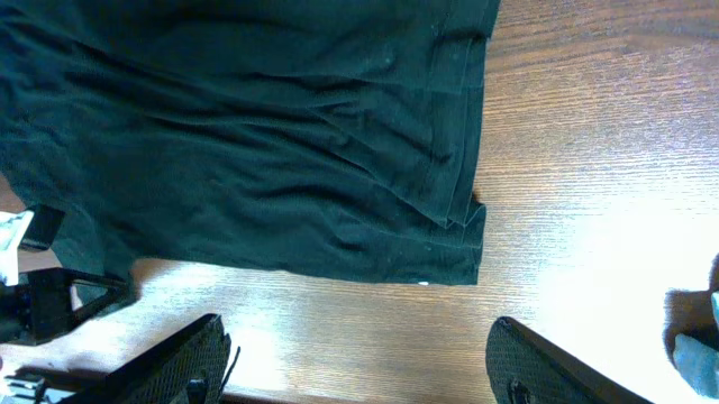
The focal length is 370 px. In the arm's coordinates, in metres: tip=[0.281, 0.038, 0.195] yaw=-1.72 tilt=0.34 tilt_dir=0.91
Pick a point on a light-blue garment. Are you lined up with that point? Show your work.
Light-blue garment: pixel (694, 357)
Going straight down, the gripper lands at: (435, 182)
Error right in the picture ≈ 0.182 m
Error up in the picture ≈ -0.105 m
Picture right, in the arm's axes = (cos(yaw), sin(yaw)) = (cos(-1.72), sin(-1.72)) = (-0.149, -0.989)
Picture up, in the arm's axes = (-sin(yaw), cos(yaw)) = (0.989, -0.149)
Move = error right × picture right + error up × picture up = 0.182 × (-0.149, -0.989) + (-0.105) × (0.989, -0.149) = (-0.131, -0.164) m
Goal = tip + move = (0.281, 0.038) + (-0.131, -0.164) = (0.150, -0.126) m
Length of the move = √((-0.131)² + (-0.164)²) = 0.210 m
Lined up (within 0.02 m)? 0.210 ≥ 0.02, so no
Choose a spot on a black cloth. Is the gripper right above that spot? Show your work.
Black cloth: pixel (243, 134)
Going straight down, the gripper lands at: (435, 182)
Error right in the picture ≈ -0.169 m
Error up in the picture ≈ 0.031 m
Picture right, in the arm's axes = (cos(yaw), sin(yaw)) = (cos(-1.72), sin(-1.72)) = (-0.149, -0.989)
Picture up, in the arm's axes = (-sin(yaw), cos(yaw)) = (0.989, -0.149)
Move = error right × picture right + error up × picture up = -0.169 × (-0.149, -0.989) + 0.031 × (0.989, -0.149) = (0.056, 0.163) m
Goal = tip + move = (0.281, 0.038) + (0.056, 0.163) = (0.337, 0.201) m
Length of the move = √(0.056² + 0.163²) = 0.172 m
Lined up (within 0.02 m)? 0.172 ≥ 0.02, so no
